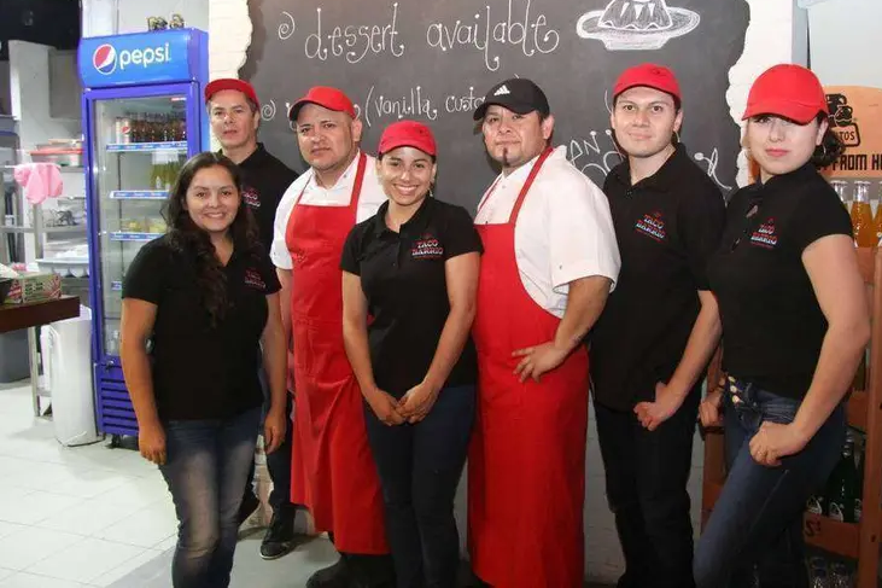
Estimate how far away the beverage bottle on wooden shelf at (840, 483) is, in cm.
236.3
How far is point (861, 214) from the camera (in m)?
2.30
